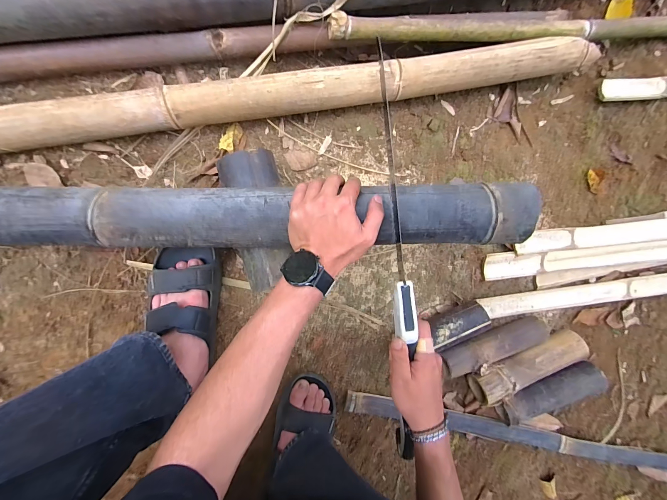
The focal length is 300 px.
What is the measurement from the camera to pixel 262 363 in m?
0.304

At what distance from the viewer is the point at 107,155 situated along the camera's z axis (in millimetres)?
509

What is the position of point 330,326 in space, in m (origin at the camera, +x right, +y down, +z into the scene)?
(-0.006, 0.150, 0.583)

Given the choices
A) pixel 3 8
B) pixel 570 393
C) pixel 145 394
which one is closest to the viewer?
pixel 145 394

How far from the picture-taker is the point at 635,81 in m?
0.632

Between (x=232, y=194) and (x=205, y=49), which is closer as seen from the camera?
(x=232, y=194)

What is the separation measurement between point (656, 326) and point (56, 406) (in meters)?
1.140

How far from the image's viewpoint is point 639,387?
2.325 feet

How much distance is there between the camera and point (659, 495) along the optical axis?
70.4cm

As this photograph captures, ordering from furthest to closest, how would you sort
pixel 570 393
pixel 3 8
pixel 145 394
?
1. pixel 570 393
2. pixel 3 8
3. pixel 145 394

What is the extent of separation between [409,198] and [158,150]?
451 mm

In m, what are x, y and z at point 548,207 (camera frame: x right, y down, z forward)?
(0.476, -0.093, 0.656)

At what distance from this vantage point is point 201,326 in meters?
0.457

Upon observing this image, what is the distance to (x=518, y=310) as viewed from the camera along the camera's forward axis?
2.127ft

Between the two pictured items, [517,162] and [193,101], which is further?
[517,162]

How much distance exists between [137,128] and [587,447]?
3.595 ft

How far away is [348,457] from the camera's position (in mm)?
598

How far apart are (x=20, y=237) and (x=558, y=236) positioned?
2.996 ft

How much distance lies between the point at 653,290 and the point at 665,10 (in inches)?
24.46

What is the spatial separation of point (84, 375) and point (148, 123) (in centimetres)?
37.5

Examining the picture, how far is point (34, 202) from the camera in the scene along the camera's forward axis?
1.233 ft

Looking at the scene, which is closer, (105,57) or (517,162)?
(105,57)

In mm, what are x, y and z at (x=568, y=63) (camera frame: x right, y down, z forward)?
(444, -352, 561)
